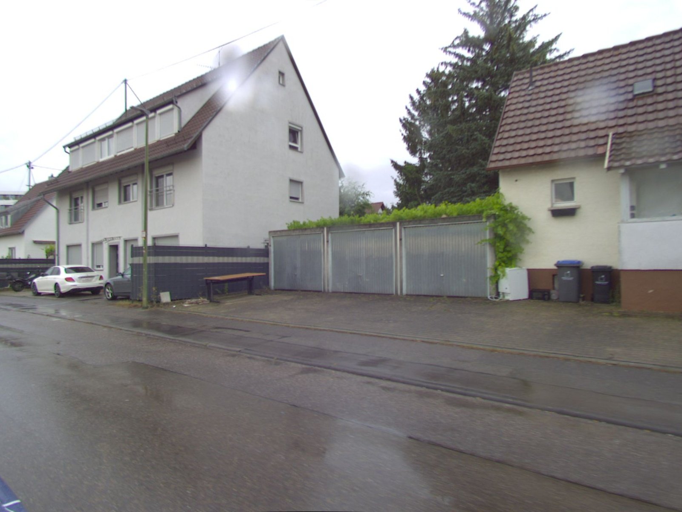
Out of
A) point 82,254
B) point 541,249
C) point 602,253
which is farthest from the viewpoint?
point 82,254

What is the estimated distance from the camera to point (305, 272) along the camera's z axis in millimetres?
16278

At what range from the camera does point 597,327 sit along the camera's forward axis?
8206mm

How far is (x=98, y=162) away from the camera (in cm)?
2323

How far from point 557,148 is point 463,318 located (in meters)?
5.66

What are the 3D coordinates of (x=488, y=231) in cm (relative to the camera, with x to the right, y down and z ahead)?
(414, -68, 1229)

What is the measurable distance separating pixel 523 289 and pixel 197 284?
33.9 feet

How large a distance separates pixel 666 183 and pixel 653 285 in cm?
273

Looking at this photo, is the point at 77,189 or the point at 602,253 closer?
the point at 602,253

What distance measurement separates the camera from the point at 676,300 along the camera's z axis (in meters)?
9.48

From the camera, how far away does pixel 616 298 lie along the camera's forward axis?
1088 centimetres

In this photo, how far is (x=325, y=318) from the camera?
10.4 m

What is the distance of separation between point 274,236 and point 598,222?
11.0m

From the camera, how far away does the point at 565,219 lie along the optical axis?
11725mm

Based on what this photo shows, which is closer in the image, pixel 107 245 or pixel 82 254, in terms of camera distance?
pixel 107 245

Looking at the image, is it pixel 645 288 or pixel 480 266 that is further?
pixel 480 266

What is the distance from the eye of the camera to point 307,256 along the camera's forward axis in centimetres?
1624

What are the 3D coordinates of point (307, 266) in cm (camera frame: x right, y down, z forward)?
(-130, 39, 1625)

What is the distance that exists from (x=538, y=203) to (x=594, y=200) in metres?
1.29

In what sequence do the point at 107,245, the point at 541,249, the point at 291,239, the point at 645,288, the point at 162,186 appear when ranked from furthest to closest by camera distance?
the point at 107,245, the point at 162,186, the point at 291,239, the point at 541,249, the point at 645,288

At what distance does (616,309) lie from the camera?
32.0 feet

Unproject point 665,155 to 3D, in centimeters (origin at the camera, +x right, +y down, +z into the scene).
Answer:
(681, -206, 943)

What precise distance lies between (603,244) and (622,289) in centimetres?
120
